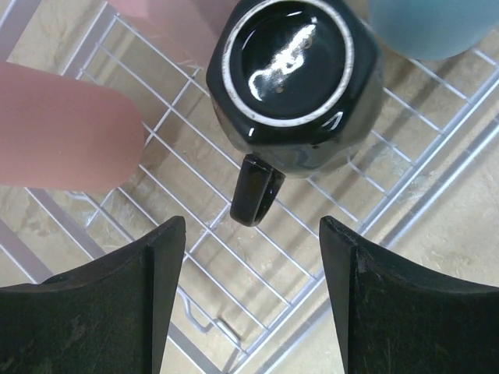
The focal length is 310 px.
which way should the gripper go, right or left, to line up with the light blue mug at (433, 27)? Return JSON. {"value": "right"}
If we want the gripper closer to the dish rack at (203, 256), do we nudge it right or left? Return JSON. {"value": "left"}
To get the salmon tumbler at (62, 128) onto the light blue mug at (433, 27), is the required image direction down or up? Return JSON. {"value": "up"}
To get to the dish rack at (203, 256) in this view, which way must the salmon tumbler at (62, 128) slide, left or right? Return JSON. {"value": "right"}
